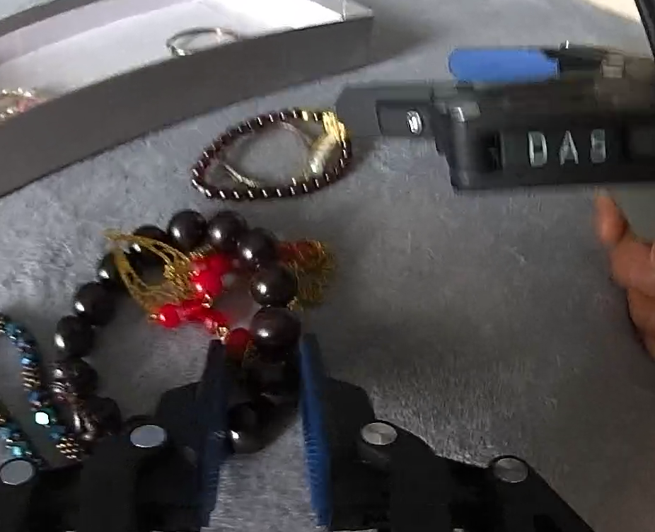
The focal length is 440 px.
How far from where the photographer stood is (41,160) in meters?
0.157

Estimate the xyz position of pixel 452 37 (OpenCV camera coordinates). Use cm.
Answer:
(11.2, -18.9, 32.2)

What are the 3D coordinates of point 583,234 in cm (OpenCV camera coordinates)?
(11.7, -1.3, 17.3)

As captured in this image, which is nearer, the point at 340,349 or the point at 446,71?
the point at 340,349

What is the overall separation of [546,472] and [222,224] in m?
0.129

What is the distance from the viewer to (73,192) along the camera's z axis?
0.529ft

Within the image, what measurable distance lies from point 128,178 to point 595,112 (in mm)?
172

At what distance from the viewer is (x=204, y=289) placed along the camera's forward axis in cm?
12.9

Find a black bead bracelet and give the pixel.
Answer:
[259, 248]

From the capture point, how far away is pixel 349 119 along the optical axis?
0.492 feet

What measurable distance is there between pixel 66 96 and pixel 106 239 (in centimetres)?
6.4

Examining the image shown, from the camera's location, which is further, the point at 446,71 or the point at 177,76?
the point at 446,71

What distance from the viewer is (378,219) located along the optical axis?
6.63 inches

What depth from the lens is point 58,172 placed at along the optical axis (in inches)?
6.62

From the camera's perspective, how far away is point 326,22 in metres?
0.212

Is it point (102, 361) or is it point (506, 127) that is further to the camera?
point (102, 361)

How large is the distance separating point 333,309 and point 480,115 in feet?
0.251

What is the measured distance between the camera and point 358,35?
233 mm
